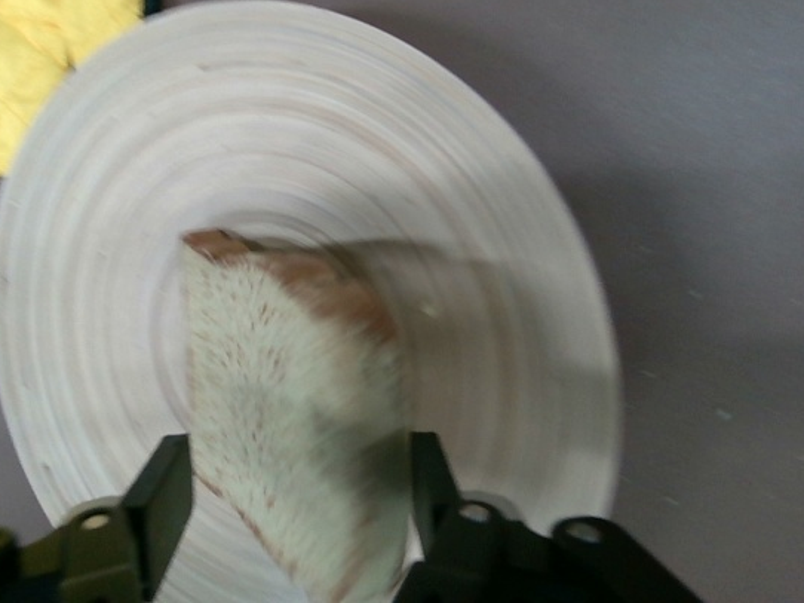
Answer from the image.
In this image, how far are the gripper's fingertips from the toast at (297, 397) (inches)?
0.7 in

